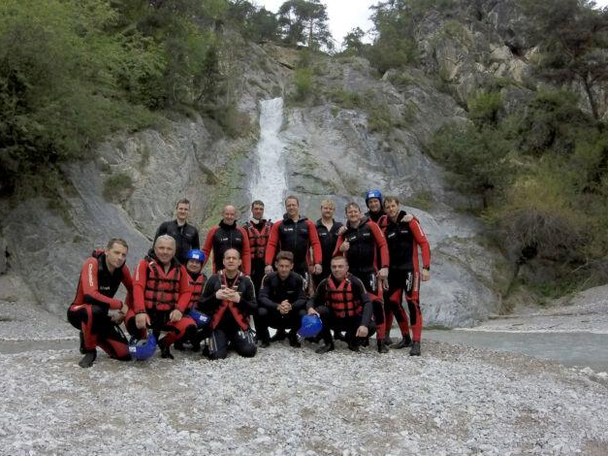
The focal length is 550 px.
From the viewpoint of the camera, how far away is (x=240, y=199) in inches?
928

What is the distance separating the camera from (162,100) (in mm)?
24517

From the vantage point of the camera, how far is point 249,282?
7952 mm

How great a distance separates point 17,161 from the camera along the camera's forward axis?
16.0 metres

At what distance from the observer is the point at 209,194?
77.1 ft

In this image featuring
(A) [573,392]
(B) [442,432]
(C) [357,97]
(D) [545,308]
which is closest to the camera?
(B) [442,432]

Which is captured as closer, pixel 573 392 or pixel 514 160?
pixel 573 392

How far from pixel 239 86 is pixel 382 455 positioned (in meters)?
32.2

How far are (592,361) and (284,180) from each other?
17096mm

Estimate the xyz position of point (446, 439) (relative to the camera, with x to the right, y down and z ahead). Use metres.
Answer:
(1.32, 1.96, 5.12)

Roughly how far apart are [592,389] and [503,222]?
57.8 ft

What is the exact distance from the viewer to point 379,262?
8719 millimetres

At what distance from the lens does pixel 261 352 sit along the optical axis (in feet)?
25.9

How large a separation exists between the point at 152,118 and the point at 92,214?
663 centimetres

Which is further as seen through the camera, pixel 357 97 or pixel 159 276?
pixel 357 97

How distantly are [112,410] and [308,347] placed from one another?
12.2 feet

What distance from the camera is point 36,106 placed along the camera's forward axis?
1473 cm

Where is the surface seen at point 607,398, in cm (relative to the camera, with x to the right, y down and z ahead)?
(370, 208, 675)

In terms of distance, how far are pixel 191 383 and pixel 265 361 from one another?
1372mm

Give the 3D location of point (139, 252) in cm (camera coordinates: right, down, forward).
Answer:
(-532, 80, 1765)

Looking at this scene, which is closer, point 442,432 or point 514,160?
point 442,432

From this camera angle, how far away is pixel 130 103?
23.3m

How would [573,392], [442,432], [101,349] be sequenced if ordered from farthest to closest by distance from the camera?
[101,349]
[573,392]
[442,432]
